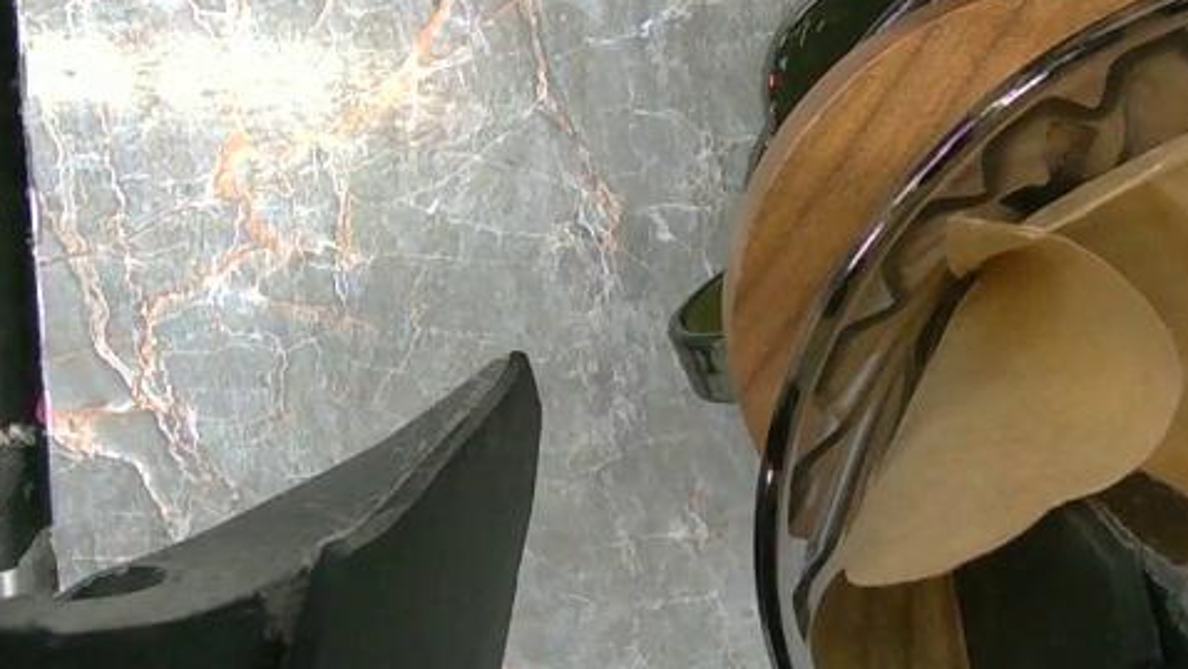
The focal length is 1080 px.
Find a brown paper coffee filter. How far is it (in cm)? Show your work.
Pixel: (1015, 443)
Edge pixels: (981, 553), (1086, 252)
Size in pixels = sqrt((1086 - 981)**2 + (553 - 252)**2) = 319 px
True size ~ 3.4 cm
Depth = focal length * true size / size in pixels = 1080 * 3.4 / 319 = 11.5 cm
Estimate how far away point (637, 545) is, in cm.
27.3
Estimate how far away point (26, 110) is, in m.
0.221
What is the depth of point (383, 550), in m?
0.086
